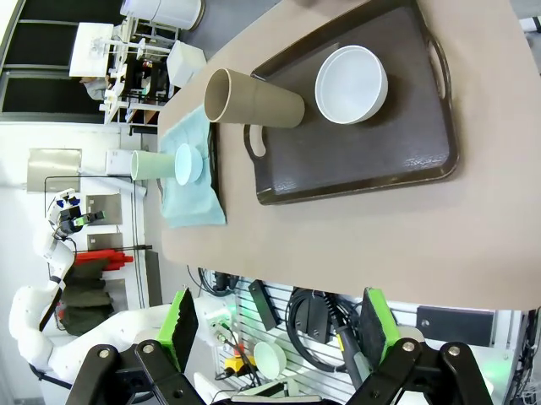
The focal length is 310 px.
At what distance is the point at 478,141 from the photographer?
0.308m

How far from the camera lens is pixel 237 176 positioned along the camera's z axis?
2.553ft

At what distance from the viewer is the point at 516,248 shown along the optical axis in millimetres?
273

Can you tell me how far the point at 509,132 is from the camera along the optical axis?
0.269 m

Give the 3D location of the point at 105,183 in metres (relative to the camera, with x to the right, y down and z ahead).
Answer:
(-1.897, -0.346, 3.349)

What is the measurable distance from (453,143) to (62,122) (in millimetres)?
3881

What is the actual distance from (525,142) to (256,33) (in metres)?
0.655

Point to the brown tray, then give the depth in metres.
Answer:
[363, 169], 0.464 metres

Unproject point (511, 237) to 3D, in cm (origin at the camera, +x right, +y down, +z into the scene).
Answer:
(29.2, 3.0, 27.8)

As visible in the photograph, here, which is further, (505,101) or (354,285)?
(354,285)

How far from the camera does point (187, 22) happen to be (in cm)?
258.4

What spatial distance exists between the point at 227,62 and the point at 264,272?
58.9cm

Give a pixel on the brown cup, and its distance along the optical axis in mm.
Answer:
(254, 99), 459 mm

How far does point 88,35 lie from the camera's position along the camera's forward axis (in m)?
2.093

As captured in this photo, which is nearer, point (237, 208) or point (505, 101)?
point (505, 101)

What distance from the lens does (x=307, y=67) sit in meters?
0.538

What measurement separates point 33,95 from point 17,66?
475 mm

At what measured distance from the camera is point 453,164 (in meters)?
0.333

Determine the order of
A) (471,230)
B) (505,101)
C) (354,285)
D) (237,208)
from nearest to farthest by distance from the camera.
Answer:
(505,101) < (471,230) < (354,285) < (237,208)
